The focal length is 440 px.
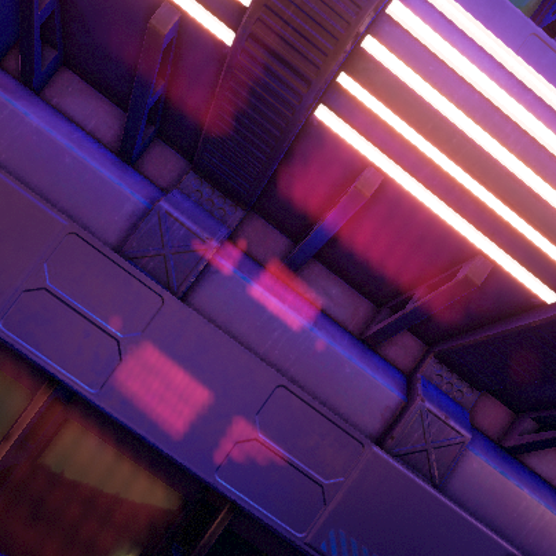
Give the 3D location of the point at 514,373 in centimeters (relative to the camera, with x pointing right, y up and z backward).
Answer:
(130, -55, -256)

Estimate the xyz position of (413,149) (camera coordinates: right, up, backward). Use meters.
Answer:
(0.56, 0.53, -2.03)

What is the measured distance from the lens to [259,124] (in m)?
2.16

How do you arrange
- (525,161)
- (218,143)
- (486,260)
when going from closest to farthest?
1. (525,161)
2. (486,260)
3. (218,143)

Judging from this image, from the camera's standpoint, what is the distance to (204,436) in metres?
2.10

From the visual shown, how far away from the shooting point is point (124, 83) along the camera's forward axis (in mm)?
2530

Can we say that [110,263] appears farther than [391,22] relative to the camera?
Yes

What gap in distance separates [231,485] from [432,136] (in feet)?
6.01

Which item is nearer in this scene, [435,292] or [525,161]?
[525,161]

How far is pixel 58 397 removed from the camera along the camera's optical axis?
2227 millimetres

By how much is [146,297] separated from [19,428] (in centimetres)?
94

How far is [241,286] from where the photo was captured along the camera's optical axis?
252 centimetres

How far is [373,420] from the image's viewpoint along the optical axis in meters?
2.59

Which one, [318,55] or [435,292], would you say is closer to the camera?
[318,55]

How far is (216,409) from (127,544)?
1337 mm

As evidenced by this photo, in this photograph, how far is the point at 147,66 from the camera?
7.07ft

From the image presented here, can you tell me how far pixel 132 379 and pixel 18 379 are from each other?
2.99 ft

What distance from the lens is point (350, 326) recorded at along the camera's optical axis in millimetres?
2805

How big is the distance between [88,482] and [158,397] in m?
1.08

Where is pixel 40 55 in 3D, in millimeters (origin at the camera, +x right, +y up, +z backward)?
(-1287, 1179, -2423)

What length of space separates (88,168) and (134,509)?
2116mm

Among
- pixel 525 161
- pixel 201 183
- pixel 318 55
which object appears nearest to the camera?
pixel 318 55

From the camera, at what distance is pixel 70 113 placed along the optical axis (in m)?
2.61
